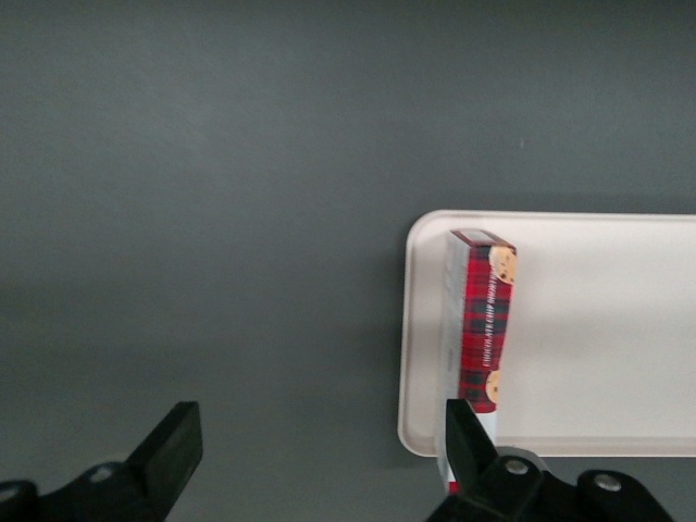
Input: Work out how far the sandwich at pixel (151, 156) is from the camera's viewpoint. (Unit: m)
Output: Can't see any sandwich.
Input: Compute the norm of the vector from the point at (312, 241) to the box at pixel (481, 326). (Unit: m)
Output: 0.173 metres.
